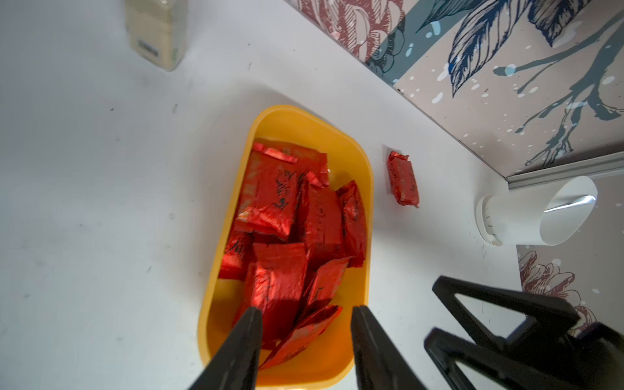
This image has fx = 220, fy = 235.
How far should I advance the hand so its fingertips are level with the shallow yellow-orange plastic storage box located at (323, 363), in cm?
Around 6.2 centimetres.
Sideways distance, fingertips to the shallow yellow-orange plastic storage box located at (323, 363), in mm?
Right: 16 millimetres.
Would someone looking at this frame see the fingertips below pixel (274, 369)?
No.
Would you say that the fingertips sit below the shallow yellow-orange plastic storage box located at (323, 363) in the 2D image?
No.
